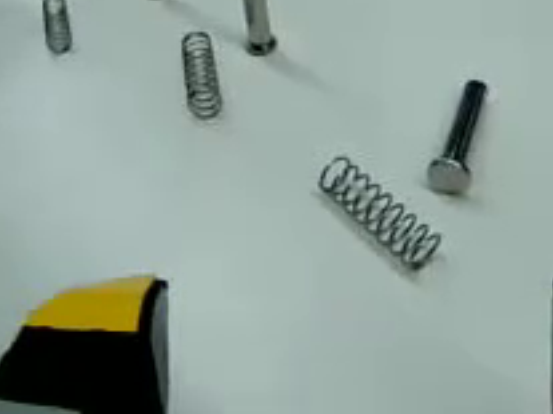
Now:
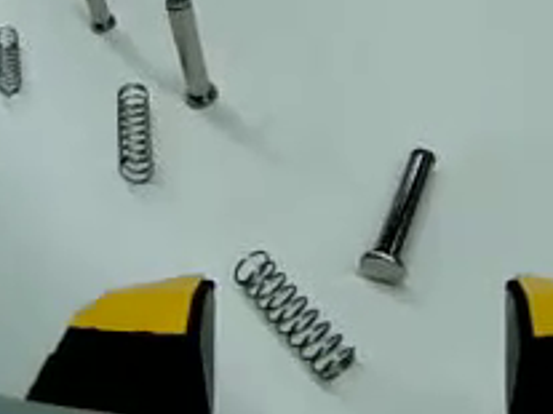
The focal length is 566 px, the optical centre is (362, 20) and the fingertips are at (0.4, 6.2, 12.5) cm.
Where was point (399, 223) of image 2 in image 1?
[461, 137]
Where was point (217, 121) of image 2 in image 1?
[277, 67]
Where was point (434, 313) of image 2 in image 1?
[498, 218]
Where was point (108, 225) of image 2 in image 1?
[172, 161]
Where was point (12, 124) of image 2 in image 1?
[63, 79]
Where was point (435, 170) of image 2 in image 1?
[488, 101]
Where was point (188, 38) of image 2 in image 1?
out of view
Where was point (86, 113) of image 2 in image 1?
[142, 66]
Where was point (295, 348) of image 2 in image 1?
[380, 240]
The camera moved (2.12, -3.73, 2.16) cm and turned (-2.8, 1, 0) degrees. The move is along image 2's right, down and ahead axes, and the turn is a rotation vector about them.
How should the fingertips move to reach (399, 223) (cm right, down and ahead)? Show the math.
Match in image 1: (461, 137)
Lens distortion: small
With the camera's turn undone = (461, 137) rotated by (2.8, -1, 0) degrees = (450, 108)
Parallax in y = 108 - 223 = -115 px
Pixels from centre = 108 - 20 = 88 px
Depth = (focal length · move down - pixels from centre · move ahead) / parallax = (566 · (-3.73) - 88 · 2.16) / (-115) = (-2111.18 - 190.08) / (-115) = -2301.26 / (-115) = 20.0 cm
Right of the camera ≈ 1.4 cm
Down from the camera ≈ 7.5 cm
Offset = (right, down, depth) - fingertips = (1.4, 7.5, 20.0) - (0.4, 6.2, 12.5) = (1.0, 1.3, 7.5) cm
Between the fingers? no
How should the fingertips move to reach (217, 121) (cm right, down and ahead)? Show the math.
Match in image 1: (277, 67)
Lens distortion: small
With the camera's turn undone = (277, 67) rotated by (2.8, -1, 0) degrees = (267, 39)
Parallax in y = 39 - 121 = -82 px
Pixels from centre = 39 - 20 = 19 px
Depth = (focal length · move down - pixels from centre · move ahead) / parallax = (566 · (-3.73) - 19 · 2.16) / (-82) = (-2111.18 - 41.04) / (-82) = -2152.22 / (-82) = 26.2 cm
Right of the camera ≈ -7.0 cm
Down from the camera ≈ 4.9 cm
Offset = (right, down, depth) - fingertips = (-7.0, 4.9, 26.2) - (0.4, 6.2, 12.5) = (-7.4, -1.3, 13.7) cm
Between the fingers? no
